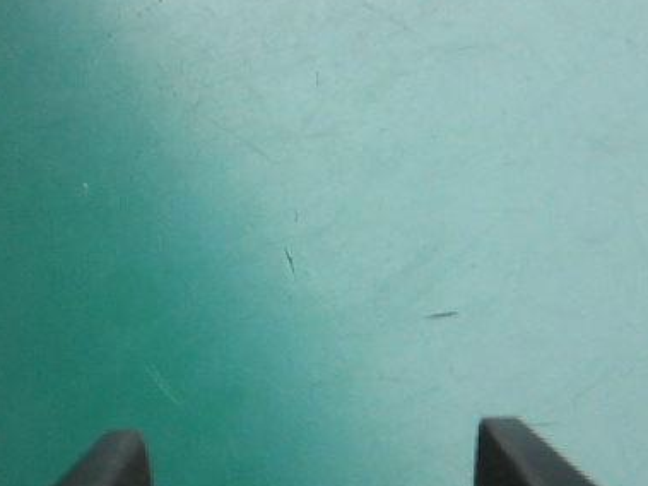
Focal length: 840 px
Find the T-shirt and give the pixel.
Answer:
Not in view.
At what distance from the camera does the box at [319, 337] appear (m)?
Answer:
Not found.
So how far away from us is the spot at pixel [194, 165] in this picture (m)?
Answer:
0.278 m.
